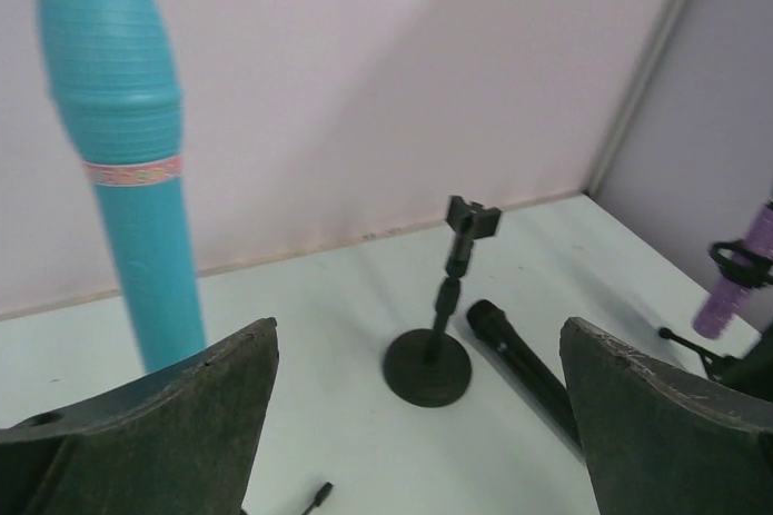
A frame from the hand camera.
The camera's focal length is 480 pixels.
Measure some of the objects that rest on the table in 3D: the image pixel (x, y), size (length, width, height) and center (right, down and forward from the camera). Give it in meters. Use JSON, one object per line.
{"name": "black microphone stand", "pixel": [425, 367], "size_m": [0.100, 0.092, 0.239], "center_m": [0.061, 0.052, 0.504]}

